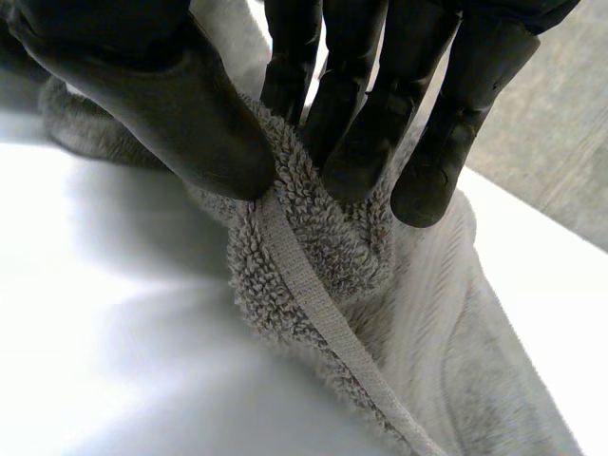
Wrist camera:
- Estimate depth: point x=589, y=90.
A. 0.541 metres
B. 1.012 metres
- A.
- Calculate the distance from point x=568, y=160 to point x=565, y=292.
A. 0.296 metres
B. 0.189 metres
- A.
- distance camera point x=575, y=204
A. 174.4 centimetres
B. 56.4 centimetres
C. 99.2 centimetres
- B.
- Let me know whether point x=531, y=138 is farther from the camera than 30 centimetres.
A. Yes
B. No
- A.
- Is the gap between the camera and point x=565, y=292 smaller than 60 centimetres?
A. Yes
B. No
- A.
